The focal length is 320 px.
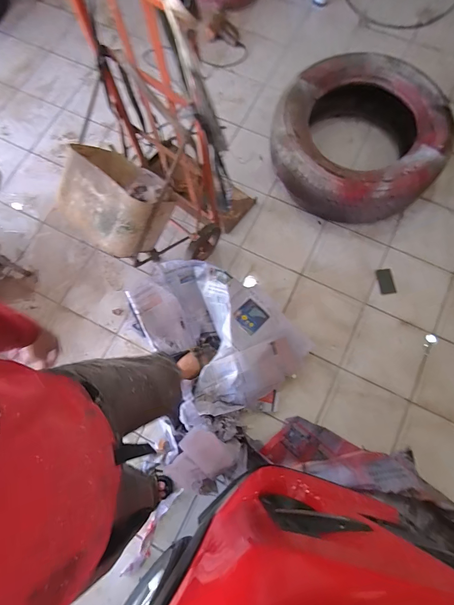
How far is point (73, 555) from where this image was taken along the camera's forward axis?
28.9cm

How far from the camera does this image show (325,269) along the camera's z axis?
1.39 meters

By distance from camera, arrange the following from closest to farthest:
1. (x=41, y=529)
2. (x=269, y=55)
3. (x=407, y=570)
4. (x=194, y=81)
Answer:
(x=41, y=529), (x=407, y=570), (x=194, y=81), (x=269, y=55)

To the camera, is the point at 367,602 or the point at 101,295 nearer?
the point at 367,602

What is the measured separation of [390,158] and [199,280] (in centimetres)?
111.2

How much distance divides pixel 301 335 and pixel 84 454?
103.2cm

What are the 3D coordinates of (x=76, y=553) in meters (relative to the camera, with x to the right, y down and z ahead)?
(-0.136, 0.227, 0.292)

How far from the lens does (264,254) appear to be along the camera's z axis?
4.658 ft

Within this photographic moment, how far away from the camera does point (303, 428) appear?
121.9 cm

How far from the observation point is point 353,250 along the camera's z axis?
55.11 inches

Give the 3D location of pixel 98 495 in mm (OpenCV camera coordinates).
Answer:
(-138, 206, 345)

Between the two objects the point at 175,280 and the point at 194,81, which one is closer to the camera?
the point at 194,81

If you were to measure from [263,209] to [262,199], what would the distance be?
0.05 m

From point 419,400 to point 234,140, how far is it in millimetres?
1419

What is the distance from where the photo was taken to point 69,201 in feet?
3.42

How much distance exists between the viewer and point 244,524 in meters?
0.78

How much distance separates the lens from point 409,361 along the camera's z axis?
129.9 cm

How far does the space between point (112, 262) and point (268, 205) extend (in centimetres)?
76.2

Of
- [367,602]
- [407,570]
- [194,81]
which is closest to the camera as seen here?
[367,602]

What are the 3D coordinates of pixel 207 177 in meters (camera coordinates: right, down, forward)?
(-0.068, -0.443, 1.107)

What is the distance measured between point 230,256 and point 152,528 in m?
1.08

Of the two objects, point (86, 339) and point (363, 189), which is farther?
point (86, 339)

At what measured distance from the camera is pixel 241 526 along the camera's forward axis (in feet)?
2.54
